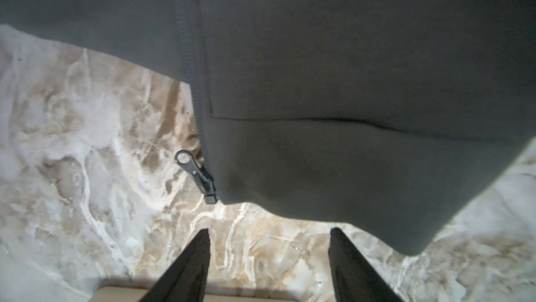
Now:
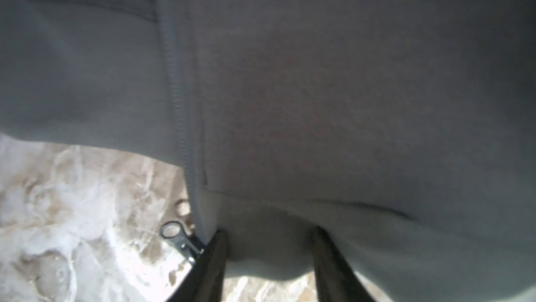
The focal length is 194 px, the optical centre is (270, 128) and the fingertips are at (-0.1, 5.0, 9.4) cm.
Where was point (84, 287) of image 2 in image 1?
[96, 191]
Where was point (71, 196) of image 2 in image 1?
[82, 106]
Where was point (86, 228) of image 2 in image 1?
[96, 137]
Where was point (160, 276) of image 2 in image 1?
[158, 185]
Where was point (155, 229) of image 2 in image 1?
[153, 140]
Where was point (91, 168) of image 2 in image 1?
[98, 80]
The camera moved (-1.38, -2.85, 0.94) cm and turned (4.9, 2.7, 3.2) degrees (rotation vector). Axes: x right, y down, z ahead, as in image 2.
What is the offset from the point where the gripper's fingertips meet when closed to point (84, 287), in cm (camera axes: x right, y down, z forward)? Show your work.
In image 1: (96, 191)
Lens distortion: small, but non-square pixels can throw off triangulation
Estimated depth ≈ 11.2 cm
Right of the camera ≈ -10.7 cm
Down from the camera ≈ 8.6 cm
From the fingertips = (right, down, depth) − fingertips = (-10.7, 8.6, 11.2) − (-0.1, 5.0, 9.4) = (-10.6, 3.6, 1.8) cm
Between the fingers? no
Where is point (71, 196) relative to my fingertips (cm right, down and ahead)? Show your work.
In image 1: (82, 106)
Lens distortion: small, but non-square pixels can throw off triangulation
Estimated depth ≈ 9.9 cm
Right of the camera ≈ -10.2 cm
Down from the camera ≈ 3.3 cm
From the fingertips = (right, down, depth) − fingertips = (-10.2, 3.3, 9.9) − (-0.1, 5.0, 9.4) = (-10.1, -1.7, 0.5) cm
Between the fingers? no
